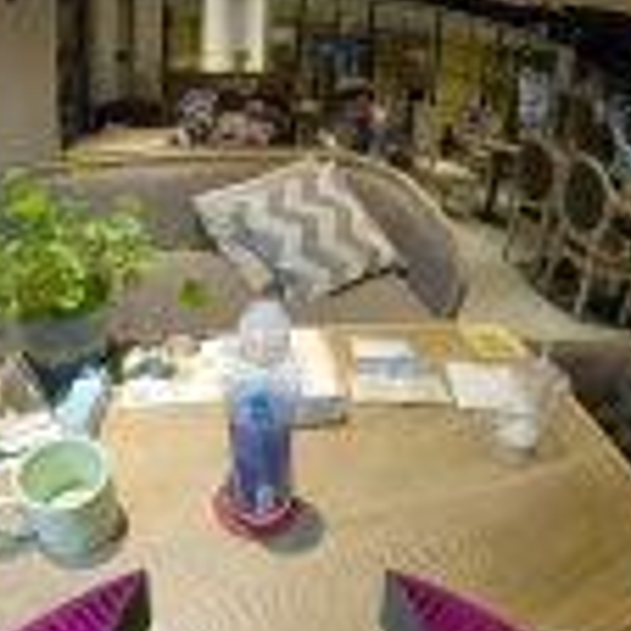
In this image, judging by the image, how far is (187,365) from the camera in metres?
0.708

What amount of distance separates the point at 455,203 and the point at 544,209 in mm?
1744

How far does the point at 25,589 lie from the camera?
35.4 cm

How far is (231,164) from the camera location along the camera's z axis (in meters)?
1.601

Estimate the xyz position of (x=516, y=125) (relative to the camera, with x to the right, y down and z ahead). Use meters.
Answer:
(2.975, -2.891, 6.373)

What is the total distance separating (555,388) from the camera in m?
0.582

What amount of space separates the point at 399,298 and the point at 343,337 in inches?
25.96

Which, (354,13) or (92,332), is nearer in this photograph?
(92,332)

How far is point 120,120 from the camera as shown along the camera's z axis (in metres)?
3.932

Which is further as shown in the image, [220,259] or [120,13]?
[120,13]

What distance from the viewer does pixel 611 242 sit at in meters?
2.777

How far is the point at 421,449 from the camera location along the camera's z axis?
60.3 cm

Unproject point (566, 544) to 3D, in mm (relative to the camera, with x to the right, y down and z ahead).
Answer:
(305, 253, 473)

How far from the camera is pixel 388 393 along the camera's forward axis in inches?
27.42

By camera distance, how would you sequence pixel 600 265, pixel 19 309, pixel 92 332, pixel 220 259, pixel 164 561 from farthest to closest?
pixel 600 265
pixel 220 259
pixel 92 332
pixel 19 309
pixel 164 561

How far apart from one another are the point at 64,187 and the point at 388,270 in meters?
1.126

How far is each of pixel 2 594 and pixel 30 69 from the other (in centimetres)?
324.6

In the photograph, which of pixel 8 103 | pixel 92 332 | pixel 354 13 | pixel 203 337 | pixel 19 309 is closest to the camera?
pixel 19 309

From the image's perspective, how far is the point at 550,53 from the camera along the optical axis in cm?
584.0

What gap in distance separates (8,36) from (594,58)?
6.760 meters

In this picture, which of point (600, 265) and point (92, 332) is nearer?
point (92, 332)

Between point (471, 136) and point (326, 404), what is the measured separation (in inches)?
180.57

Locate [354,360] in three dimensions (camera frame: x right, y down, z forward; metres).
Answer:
(0.061, 0.068, 0.758)
